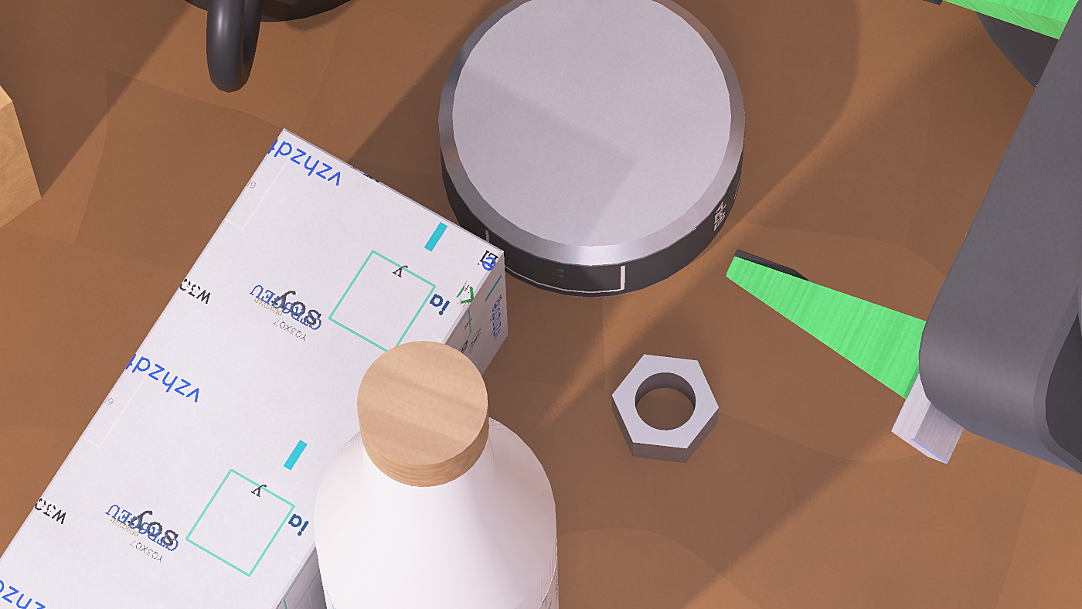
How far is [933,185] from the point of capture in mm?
1407

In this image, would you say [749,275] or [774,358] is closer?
[749,275]

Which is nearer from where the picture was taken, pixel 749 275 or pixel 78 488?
pixel 749 275

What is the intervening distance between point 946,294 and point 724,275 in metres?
0.39

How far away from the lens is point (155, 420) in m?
1.31

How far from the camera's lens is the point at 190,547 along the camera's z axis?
1.30 m

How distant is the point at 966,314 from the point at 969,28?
1.391ft

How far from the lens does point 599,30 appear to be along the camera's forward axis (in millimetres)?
1386

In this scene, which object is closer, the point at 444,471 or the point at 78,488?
the point at 444,471

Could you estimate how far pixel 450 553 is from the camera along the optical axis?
47.09 inches

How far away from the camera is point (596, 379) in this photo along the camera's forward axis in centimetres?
138.9

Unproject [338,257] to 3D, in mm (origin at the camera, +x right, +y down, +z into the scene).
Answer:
(-54, -12, 1328)

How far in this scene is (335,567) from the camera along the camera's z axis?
1.22 m

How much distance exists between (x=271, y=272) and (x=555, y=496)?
11.0 cm

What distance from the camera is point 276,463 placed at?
1.31 meters

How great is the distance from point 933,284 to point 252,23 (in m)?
0.20

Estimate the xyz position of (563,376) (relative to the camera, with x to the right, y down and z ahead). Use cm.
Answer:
(0.6, 2.0, 138.9)
